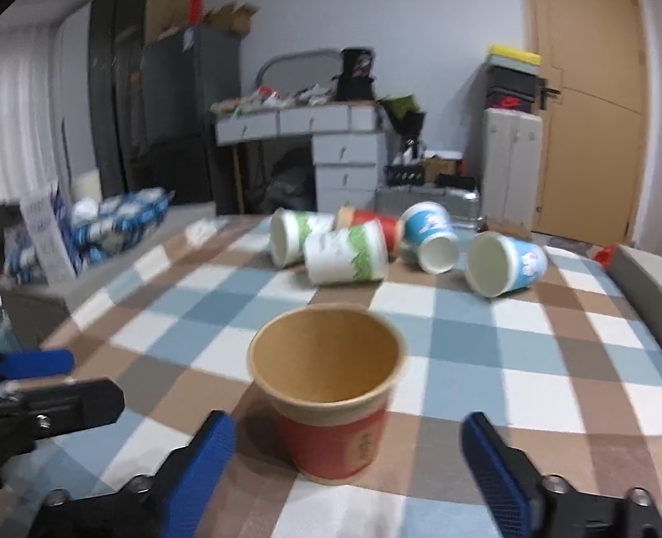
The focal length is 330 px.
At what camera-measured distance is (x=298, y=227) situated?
40.5 centimetres

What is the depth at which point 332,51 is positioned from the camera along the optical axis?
179.7 cm

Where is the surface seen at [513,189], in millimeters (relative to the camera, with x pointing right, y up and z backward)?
(879, 425, -1427)

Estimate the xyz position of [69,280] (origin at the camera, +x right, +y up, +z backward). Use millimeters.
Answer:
(-356, 3, -349)

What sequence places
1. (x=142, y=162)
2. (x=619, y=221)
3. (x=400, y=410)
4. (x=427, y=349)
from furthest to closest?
(x=142, y=162)
(x=619, y=221)
(x=427, y=349)
(x=400, y=410)

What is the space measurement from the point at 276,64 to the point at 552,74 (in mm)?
1754

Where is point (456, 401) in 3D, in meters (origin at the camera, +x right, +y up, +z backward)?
(0.089, -0.092, -0.208)

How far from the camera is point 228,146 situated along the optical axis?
199.4 centimetres

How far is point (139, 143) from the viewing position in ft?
6.666

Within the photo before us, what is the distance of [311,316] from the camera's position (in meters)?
0.176

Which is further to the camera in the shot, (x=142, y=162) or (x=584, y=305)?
(x=142, y=162)

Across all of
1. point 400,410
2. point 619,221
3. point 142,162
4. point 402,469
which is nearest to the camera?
point 402,469

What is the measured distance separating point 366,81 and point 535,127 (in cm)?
87.0

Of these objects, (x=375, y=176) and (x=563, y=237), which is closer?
(x=375, y=176)

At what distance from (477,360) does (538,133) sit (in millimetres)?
1525

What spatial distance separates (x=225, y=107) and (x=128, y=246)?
1750mm

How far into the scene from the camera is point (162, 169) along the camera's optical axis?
6.490 ft

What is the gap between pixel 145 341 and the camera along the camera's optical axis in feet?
0.958

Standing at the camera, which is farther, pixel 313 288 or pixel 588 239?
pixel 588 239

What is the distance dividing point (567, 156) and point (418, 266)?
195.3 cm

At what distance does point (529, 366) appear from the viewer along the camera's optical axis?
0.233 m

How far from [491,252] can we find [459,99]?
1853mm

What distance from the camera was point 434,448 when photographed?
0.174 metres
